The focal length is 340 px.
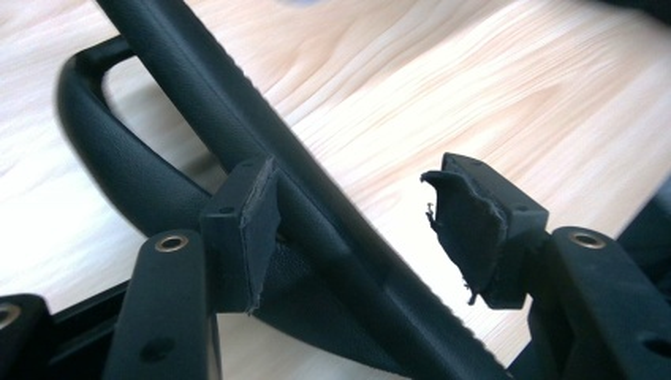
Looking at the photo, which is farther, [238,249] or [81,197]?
[81,197]

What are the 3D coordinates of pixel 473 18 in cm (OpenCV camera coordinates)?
(12.5, -15.6, 31.0)

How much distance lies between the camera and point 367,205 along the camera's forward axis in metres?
0.23

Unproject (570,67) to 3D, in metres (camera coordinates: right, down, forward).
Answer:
(0.221, -0.116, 0.321)

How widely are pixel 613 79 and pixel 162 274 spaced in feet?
1.38

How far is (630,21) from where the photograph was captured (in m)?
0.37

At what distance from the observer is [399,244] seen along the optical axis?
22.1 centimetres

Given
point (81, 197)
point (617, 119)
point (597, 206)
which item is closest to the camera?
point (81, 197)

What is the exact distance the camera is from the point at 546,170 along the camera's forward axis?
0.27 meters

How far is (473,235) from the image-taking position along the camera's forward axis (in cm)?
9.2

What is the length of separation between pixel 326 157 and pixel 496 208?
0.508 feet

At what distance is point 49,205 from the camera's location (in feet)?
0.60

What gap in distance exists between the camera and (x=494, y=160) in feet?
0.86

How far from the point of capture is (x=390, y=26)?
28.2 centimetres

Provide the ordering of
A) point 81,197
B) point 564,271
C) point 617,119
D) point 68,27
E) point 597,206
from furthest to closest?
point 617,119 → point 597,206 → point 68,27 → point 81,197 → point 564,271

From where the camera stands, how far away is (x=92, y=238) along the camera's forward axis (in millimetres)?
181

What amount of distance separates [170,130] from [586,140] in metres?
0.33

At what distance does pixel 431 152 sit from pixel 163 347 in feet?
0.74

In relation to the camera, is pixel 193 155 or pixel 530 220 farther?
pixel 193 155

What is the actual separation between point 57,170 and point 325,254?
0.541 ft

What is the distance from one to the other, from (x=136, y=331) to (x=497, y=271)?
0.08 meters

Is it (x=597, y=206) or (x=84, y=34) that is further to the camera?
(x=597, y=206)

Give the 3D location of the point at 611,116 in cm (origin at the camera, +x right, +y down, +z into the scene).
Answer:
(25.3, -6.8, 31.3)
